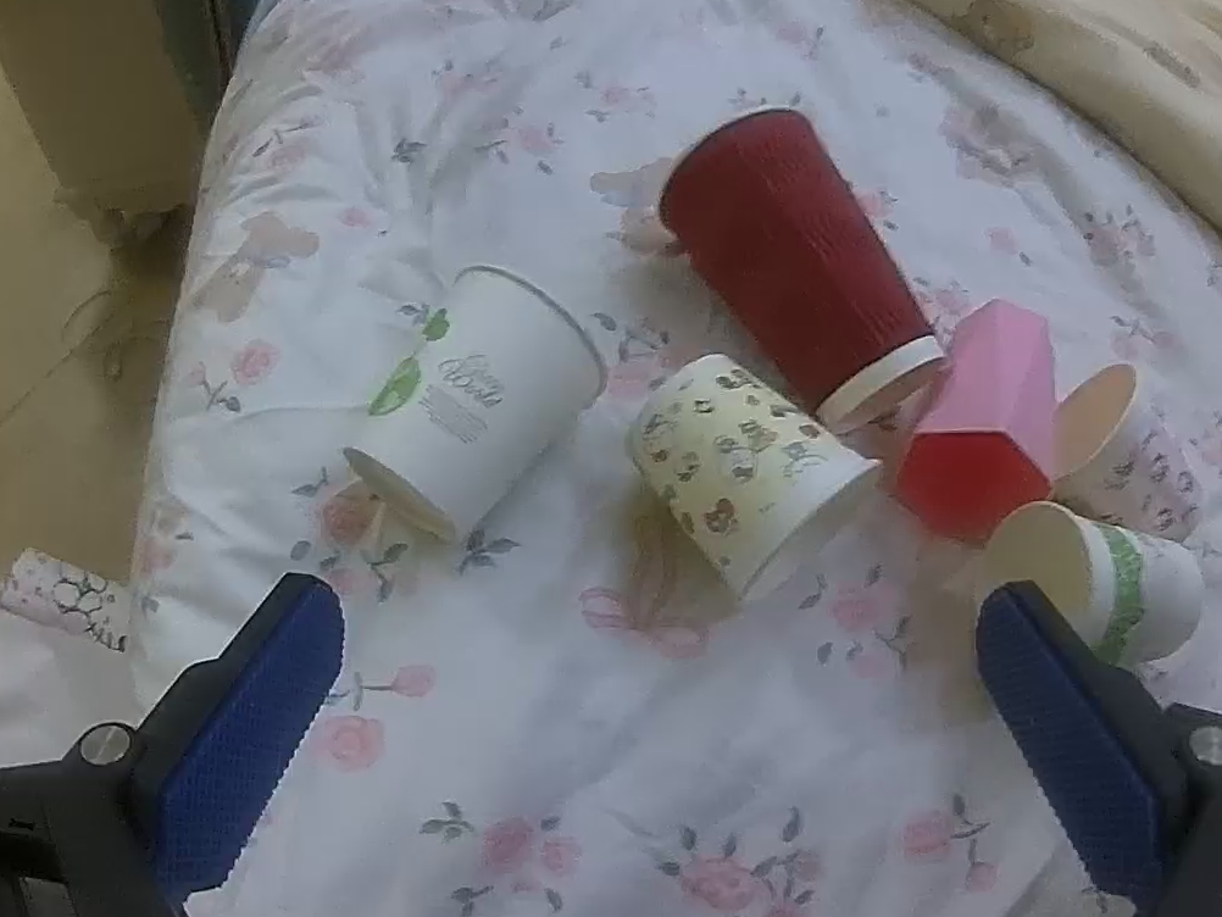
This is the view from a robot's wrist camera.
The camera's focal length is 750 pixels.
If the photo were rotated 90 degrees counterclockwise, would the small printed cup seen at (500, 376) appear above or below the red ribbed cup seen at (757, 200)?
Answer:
below
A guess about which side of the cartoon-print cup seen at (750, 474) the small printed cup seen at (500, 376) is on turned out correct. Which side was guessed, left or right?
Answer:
left
